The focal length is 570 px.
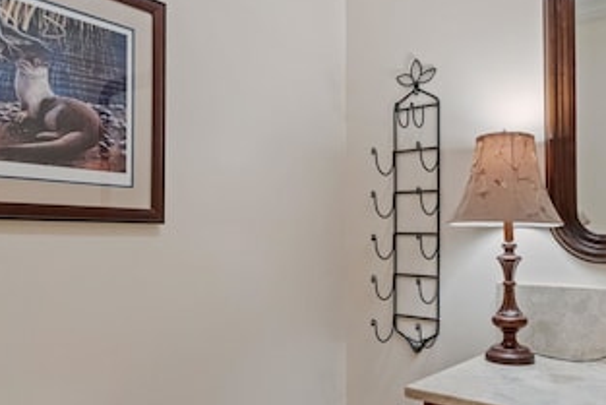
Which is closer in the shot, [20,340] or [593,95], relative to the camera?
[20,340]

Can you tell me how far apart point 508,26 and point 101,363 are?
1.58 m

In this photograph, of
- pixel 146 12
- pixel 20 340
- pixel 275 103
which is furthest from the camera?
pixel 275 103

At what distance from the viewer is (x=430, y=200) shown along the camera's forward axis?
200 centimetres

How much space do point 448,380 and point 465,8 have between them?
1244 millimetres

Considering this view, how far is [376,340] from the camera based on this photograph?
2.12 m

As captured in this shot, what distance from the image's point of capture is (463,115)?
1935 mm

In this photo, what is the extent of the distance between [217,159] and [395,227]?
72 cm

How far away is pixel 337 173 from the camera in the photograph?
7.25 feet

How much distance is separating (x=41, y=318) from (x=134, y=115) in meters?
0.56

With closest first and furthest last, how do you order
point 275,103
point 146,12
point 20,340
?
point 20,340 < point 146,12 < point 275,103

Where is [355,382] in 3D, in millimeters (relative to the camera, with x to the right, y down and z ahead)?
(205, 704, 2178)

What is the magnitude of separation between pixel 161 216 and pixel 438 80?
1.07m

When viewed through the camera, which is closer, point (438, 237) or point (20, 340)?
point (20, 340)

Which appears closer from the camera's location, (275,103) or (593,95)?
(593,95)

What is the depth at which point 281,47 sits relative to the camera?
200 cm

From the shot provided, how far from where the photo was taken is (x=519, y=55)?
1811 mm

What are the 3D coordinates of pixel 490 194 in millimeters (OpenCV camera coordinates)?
(518, -19, 1553)

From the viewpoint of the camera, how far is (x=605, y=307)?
61.7 inches

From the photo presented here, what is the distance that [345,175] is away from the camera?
2.24 meters

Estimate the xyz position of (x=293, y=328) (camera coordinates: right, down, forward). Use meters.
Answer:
(-0.03, 0.45, 2.00)

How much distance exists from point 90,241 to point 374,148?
1.13m

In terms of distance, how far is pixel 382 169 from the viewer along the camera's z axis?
7.02 feet
